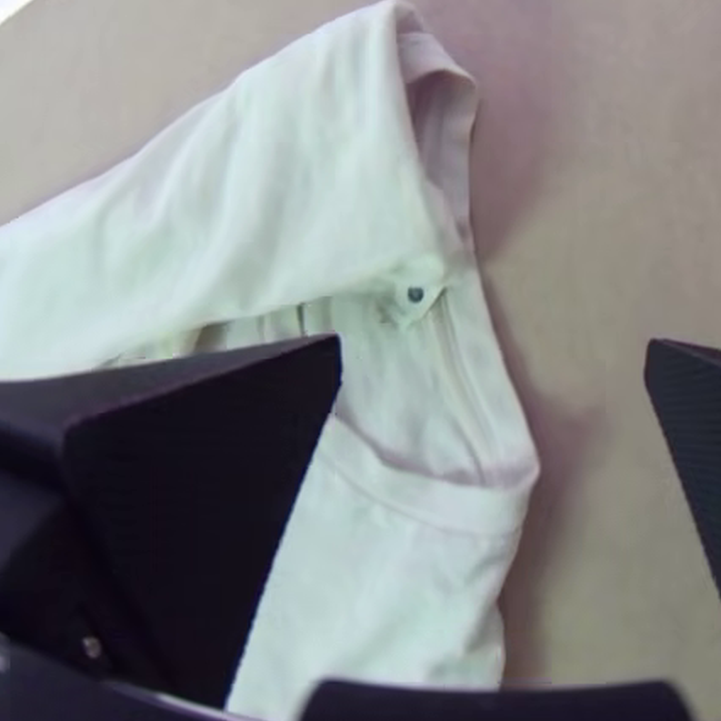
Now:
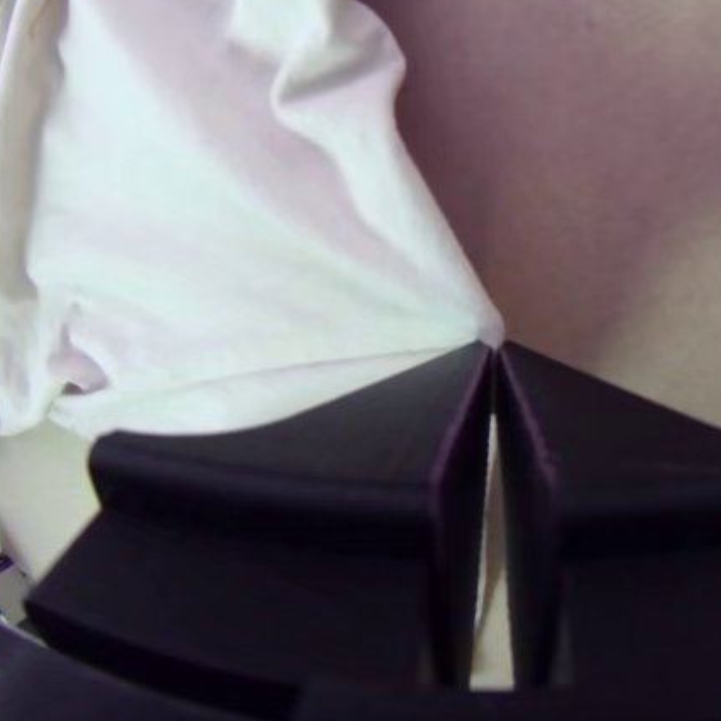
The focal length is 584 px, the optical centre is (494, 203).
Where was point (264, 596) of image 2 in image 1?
on the gripper
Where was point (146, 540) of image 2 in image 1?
on the gripper
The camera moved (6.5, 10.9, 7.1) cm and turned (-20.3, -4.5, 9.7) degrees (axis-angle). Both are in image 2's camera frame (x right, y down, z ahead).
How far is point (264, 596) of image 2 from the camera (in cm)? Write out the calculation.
Same point in image 1: it moves with the camera, so can't triangulate
Depth ≈ 3.1 cm
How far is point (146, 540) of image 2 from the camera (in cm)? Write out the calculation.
Same point in image 1: it moves with the camera, so can't triangulate
Depth ≈ 3.4 cm
